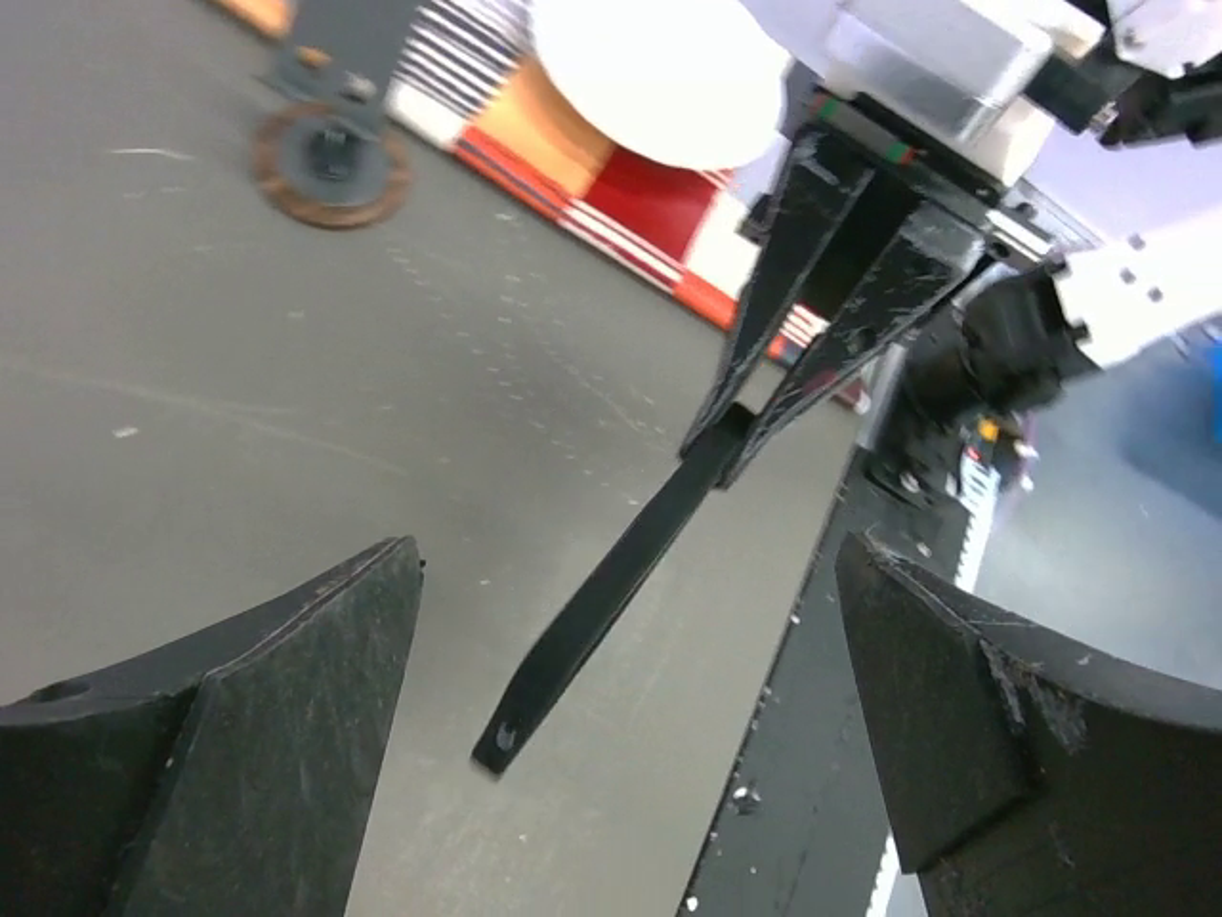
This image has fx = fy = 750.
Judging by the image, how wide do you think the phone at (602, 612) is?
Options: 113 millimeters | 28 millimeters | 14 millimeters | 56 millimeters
14 millimeters
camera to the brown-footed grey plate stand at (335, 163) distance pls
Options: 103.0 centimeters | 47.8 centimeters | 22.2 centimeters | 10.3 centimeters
47.8 centimeters
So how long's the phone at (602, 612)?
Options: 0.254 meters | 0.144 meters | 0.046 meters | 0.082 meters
0.144 meters
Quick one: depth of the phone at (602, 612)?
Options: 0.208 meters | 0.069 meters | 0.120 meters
0.208 meters
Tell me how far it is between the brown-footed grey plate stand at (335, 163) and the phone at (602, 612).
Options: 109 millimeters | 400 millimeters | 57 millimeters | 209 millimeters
400 millimeters
